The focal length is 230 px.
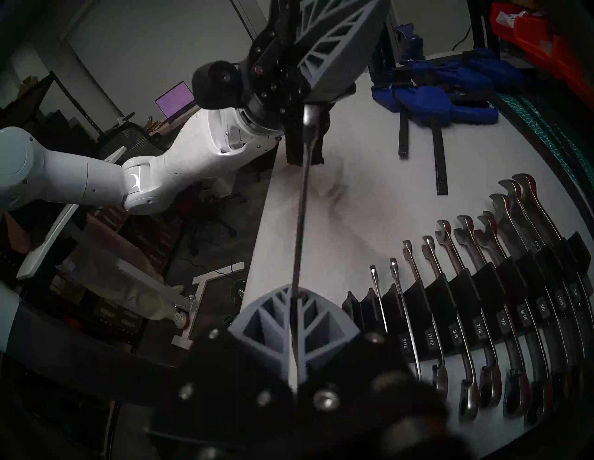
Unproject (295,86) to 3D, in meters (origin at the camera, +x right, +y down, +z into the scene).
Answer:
(0.001, -0.090, 0.137)

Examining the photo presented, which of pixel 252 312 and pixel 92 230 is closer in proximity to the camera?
pixel 252 312

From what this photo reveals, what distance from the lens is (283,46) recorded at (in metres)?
0.142

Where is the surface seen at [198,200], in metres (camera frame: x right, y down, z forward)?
(-0.877, -0.254, 2.057)

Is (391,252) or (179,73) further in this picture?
(179,73)

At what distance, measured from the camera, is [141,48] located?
67.42 inches

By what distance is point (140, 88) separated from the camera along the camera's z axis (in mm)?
2035

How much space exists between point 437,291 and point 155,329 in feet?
6.226

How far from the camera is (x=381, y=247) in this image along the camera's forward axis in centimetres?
24.1

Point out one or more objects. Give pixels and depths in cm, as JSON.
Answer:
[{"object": "slim wrenches", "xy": [454, 253], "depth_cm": 18.9}]

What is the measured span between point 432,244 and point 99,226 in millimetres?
1600

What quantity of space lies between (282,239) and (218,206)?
2.043 meters

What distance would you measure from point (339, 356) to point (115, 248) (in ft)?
5.085

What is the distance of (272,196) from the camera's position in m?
0.385

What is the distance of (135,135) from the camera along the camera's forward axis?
1.233 meters

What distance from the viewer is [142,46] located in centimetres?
170.4

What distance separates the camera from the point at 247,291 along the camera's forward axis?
0.917 feet

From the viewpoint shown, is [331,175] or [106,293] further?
[106,293]
